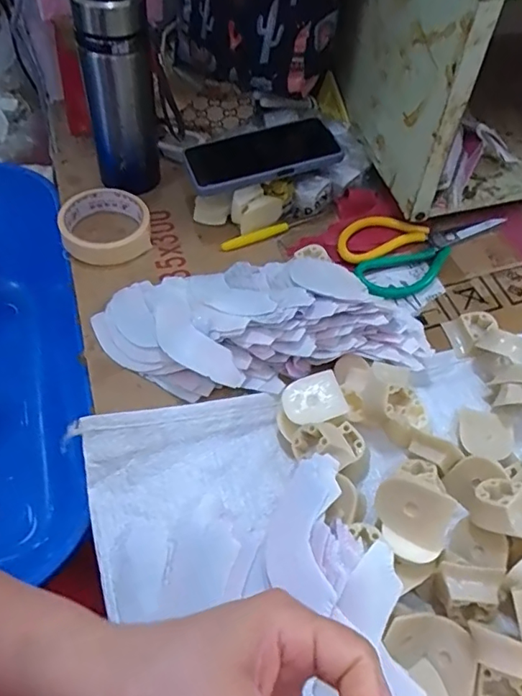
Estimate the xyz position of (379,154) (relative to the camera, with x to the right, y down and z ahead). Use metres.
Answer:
(0.133, -0.217, 0.593)

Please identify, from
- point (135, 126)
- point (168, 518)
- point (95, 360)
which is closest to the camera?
point (168, 518)

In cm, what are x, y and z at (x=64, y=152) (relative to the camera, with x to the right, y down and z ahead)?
(-23.2, -23.1, 62.5)

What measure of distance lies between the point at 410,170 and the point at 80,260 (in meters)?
0.350

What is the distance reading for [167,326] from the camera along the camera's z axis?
1.518ft

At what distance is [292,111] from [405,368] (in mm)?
364

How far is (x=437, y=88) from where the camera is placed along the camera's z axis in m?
0.452

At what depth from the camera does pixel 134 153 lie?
1.857 feet

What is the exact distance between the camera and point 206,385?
460mm

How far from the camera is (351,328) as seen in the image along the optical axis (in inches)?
17.62

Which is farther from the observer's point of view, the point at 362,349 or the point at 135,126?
the point at 135,126

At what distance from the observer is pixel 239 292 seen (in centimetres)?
48.0

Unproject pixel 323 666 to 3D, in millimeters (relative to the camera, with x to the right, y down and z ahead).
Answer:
(26, 131, 215)

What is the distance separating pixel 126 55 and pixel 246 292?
249 millimetres

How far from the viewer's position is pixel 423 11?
45.1 cm

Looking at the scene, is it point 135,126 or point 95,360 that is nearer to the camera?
point 95,360

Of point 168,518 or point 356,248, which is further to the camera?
point 356,248

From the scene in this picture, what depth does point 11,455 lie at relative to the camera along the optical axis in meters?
0.662

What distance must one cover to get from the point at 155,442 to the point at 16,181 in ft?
1.542

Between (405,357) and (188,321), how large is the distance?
188mm

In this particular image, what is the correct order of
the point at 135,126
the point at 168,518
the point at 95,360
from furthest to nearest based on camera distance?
the point at 135,126
the point at 95,360
the point at 168,518

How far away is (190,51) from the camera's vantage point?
57.2cm

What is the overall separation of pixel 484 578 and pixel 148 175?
510mm
